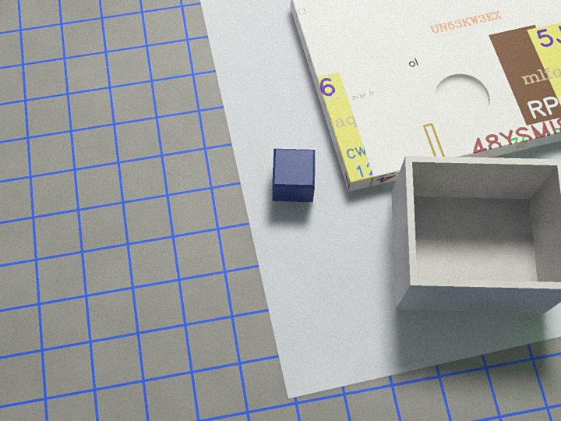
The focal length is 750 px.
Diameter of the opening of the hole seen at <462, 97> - 1.4 inches
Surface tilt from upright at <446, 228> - 90°
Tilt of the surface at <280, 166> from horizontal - 0°
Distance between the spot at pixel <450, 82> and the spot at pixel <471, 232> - 3.9 inches
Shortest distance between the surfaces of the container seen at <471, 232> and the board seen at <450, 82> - 0.3 inches
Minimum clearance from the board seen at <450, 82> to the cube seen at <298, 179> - 0.6 inches
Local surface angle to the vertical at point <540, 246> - 0°
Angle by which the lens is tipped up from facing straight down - 21°
